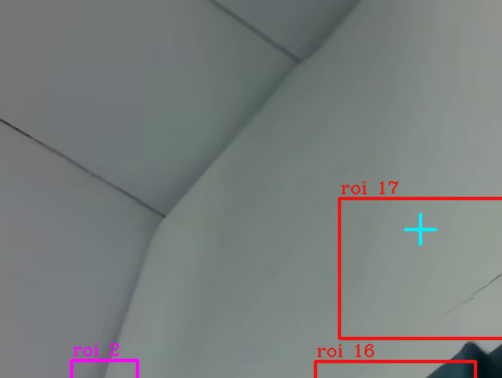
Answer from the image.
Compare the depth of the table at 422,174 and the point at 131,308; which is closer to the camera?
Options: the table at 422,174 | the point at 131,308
the table at 422,174
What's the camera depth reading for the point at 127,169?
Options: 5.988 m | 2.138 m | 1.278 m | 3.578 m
1.278 m
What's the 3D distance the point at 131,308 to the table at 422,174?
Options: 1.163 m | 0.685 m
0.685 m
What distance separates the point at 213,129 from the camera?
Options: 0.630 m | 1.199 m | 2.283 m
1.199 m
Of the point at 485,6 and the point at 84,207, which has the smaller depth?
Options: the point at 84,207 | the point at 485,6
the point at 485,6
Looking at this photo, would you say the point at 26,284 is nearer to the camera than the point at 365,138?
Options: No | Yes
No
